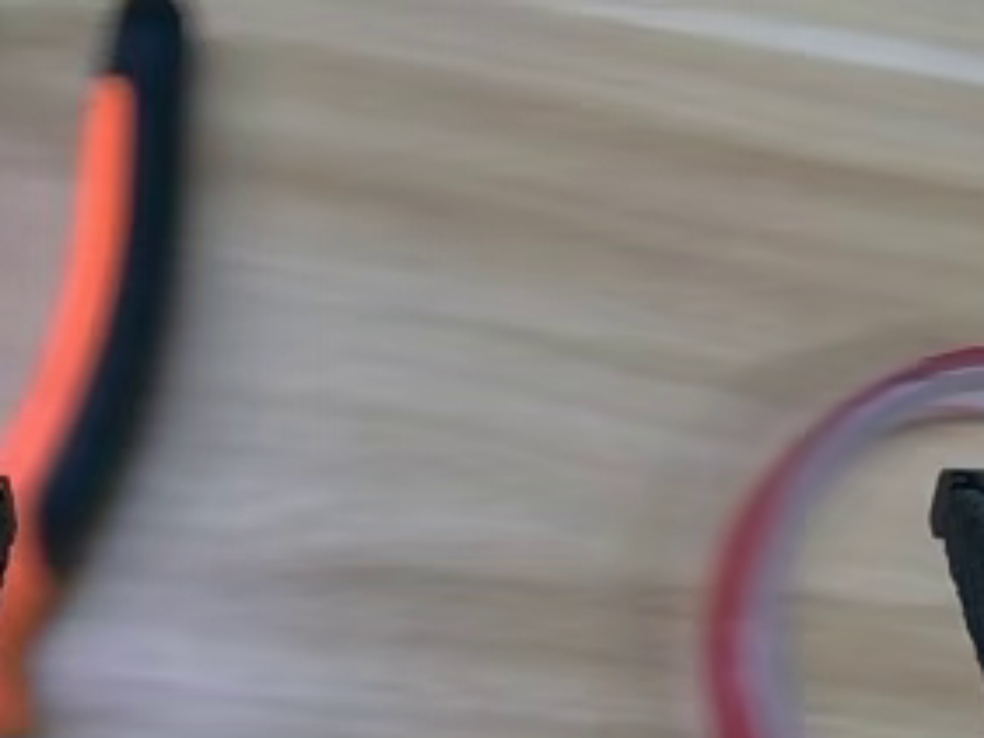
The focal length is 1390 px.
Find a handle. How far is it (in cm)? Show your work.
Position in the image: (71, 428)
Edge pixels: (44, 356), (148, 386)
Apparent span = √((148 - 44)² + (386 - 356)²) = 108 px
True span ≈ 1.3 cm
Distance = focal length · true span / apparent span = 1390 · 1.3 / 108 = 16.7 cm
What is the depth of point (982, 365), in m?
0.193
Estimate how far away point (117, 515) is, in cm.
17.6
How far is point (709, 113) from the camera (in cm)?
21.1
